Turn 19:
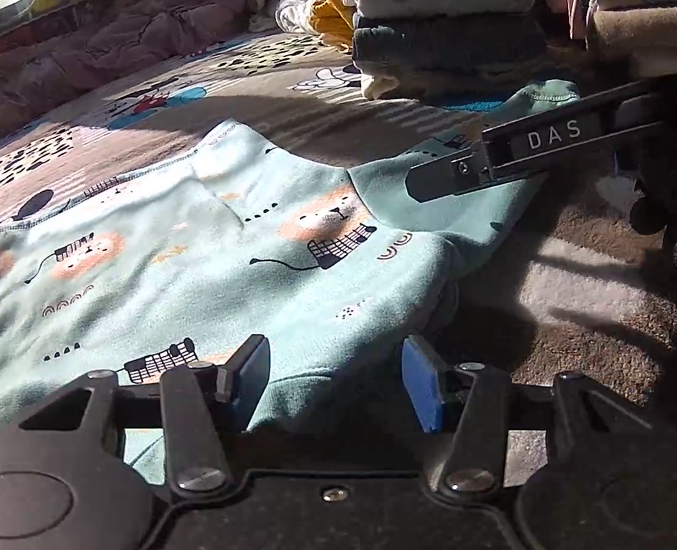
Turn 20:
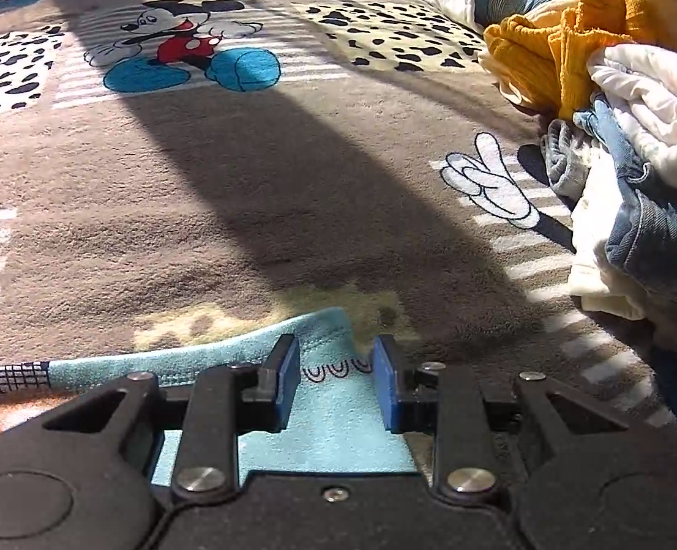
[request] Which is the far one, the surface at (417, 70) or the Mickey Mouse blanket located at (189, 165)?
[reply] I'd go with the surface at (417, 70).
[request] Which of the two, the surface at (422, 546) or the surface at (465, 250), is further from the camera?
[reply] That would be the surface at (465, 250).
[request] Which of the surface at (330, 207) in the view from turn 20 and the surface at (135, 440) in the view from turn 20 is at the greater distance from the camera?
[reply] The surface at (330, 207) in the view from turn 20, I'd say.
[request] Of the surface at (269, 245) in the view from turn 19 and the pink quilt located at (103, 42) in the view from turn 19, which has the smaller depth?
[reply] Should be the surface at (269, 245) in the view from turn 19.
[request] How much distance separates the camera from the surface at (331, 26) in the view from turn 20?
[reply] I'd say 54.1 cm.
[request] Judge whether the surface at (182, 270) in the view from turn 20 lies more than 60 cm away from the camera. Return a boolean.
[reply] False
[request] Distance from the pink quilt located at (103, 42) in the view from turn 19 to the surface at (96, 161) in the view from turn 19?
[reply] Roughly 105.3 cm in a straight line.
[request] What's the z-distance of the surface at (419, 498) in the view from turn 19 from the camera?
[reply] It's about 6.0 cm away.
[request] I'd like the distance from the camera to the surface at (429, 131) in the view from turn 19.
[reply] I'd estimate 39.7 cm.
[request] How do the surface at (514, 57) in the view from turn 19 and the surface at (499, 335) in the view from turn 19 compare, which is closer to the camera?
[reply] The surface at (499, 335) in the view from turn 19, by the look of it.
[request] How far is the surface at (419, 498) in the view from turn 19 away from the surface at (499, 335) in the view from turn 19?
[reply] I get 16.1 cm.
